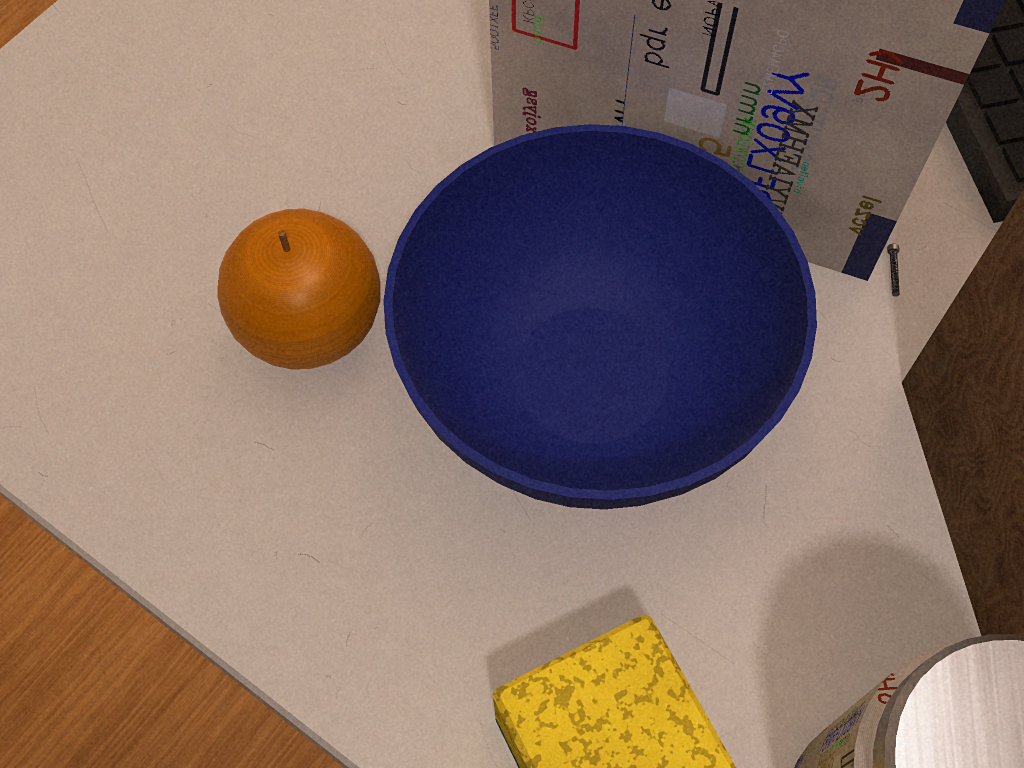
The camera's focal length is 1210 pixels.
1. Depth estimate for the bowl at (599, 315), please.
47.0 cm.
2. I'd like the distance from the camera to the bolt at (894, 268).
47.9 cm.
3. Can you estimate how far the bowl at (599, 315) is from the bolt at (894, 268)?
12.0 cm.
